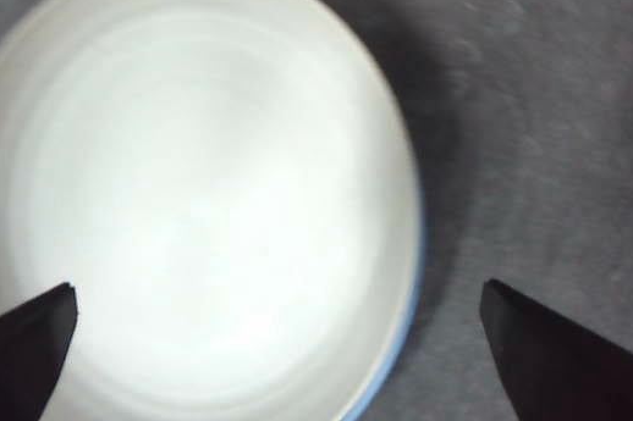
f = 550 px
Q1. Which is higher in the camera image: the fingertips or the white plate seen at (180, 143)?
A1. the white plate seen at (180, 143)

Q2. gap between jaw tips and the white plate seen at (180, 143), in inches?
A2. 5.4 inches

